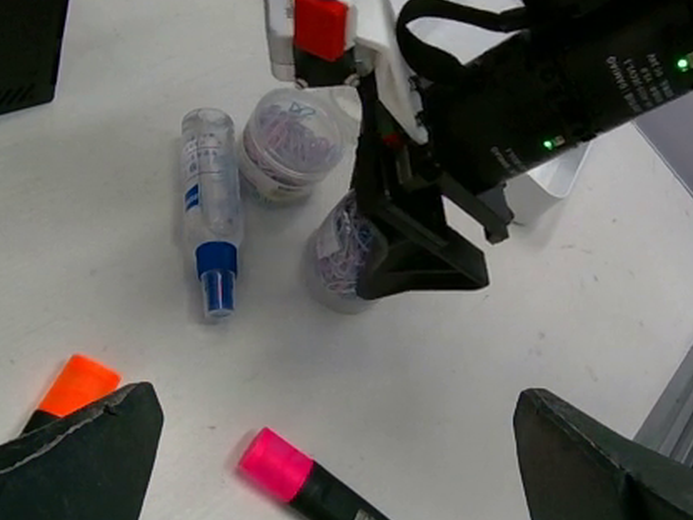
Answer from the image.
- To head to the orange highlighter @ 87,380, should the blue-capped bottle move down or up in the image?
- down
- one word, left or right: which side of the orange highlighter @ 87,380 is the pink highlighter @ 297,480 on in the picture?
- right
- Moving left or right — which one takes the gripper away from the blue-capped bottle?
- right
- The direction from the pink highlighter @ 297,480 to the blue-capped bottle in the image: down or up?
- up
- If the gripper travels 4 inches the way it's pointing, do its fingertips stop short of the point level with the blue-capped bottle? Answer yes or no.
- yes
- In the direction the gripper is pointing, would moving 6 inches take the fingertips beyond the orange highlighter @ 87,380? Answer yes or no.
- yes
